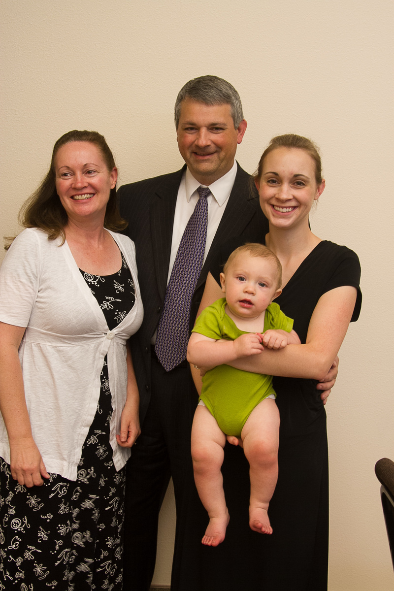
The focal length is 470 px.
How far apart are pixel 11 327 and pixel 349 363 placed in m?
1.66

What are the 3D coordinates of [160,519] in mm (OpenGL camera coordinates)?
(-192, -1190, -2496)

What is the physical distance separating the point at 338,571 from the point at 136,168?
2.39 m

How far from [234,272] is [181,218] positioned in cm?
70

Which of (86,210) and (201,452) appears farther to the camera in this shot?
(86,210)

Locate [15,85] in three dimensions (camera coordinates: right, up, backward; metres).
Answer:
(-0.93, 1.07, -2.40)

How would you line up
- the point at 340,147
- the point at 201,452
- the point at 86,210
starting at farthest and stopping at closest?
1. the point at 340,147
2. the point at 86,210
3. the point at 201,452

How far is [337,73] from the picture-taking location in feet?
7.45

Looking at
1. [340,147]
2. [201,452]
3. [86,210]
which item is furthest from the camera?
[340,147]

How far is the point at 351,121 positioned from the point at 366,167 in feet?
0.75

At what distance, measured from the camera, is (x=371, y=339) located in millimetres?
2396

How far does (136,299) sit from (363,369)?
1.30 metres

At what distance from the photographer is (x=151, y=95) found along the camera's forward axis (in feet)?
7.75

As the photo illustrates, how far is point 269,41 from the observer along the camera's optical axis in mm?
2283

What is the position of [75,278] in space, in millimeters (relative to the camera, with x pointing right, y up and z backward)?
(-423, 61, -1629)

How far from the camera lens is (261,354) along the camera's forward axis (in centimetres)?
138

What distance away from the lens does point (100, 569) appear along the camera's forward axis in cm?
176

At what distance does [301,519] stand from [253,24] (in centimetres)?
218

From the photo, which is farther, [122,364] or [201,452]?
[122,364]

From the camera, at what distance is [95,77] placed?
237 centimetres

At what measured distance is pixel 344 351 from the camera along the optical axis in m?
2.41

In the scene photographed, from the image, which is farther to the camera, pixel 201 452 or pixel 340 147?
pixel 340 147

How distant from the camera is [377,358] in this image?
7.89ft
